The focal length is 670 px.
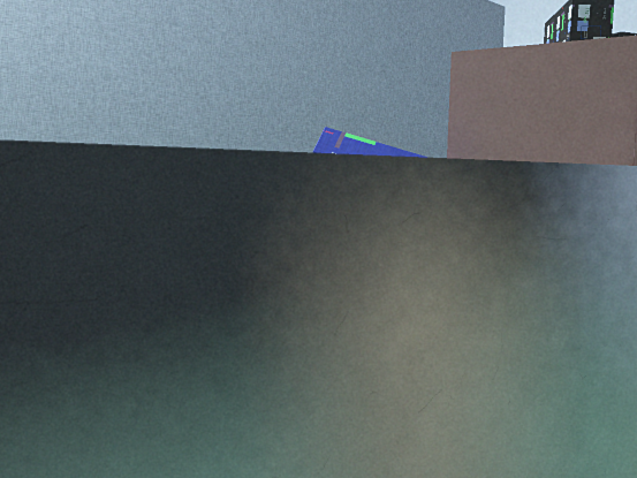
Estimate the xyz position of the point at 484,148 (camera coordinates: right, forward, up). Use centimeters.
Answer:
(29.4, 117.8, 16.1)

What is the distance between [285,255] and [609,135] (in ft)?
3.005

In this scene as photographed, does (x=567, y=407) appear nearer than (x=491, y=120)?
Yes

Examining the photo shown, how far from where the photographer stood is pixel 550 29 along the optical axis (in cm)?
123.7

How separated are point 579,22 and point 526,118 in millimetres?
171

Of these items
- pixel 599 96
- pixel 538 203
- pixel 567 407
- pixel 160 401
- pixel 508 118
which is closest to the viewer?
pixel 160 401

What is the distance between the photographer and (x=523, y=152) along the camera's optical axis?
1131 mm

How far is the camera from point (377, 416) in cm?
31.4

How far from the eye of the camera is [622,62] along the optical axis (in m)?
1.015

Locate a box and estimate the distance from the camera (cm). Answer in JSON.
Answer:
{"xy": [581, 20], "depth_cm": 108.0}

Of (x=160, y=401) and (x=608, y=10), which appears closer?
(x=160, y=401)

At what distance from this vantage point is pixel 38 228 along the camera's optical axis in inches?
7.98

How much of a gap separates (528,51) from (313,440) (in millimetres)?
983

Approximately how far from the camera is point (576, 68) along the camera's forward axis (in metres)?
1.062

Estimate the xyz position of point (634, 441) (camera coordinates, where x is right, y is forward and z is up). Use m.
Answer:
(0.261, 0.539, -0.168)

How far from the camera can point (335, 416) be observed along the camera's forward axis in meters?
0.295

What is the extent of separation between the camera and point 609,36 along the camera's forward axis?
107.7cm

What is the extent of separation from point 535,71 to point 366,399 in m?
0.937
